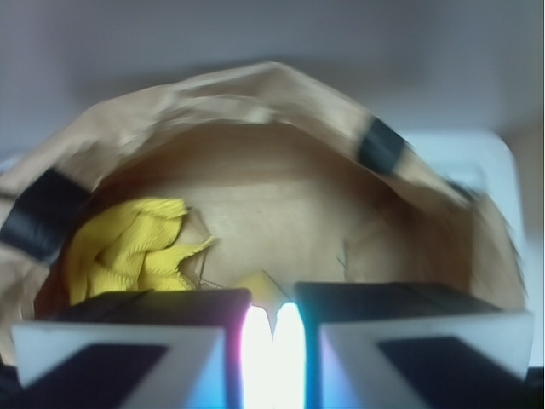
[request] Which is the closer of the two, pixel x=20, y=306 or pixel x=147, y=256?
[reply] Pixel x=20, y=306
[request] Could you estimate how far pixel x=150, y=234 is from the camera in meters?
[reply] 0.169 metres
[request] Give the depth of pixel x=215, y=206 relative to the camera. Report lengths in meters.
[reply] 0.189 metres
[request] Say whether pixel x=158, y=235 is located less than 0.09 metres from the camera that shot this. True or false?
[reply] False
